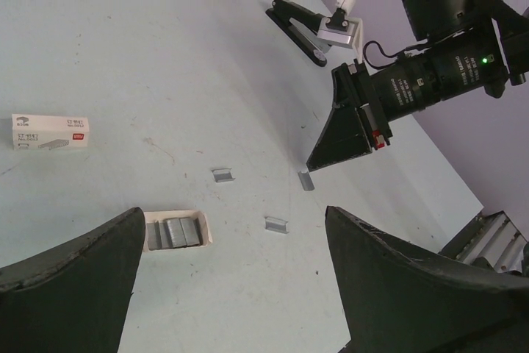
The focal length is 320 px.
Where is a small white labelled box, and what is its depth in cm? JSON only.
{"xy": [50, 132], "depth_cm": 24.9}
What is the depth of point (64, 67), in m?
0.320
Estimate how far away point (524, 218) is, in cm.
62.3
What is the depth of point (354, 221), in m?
0.119
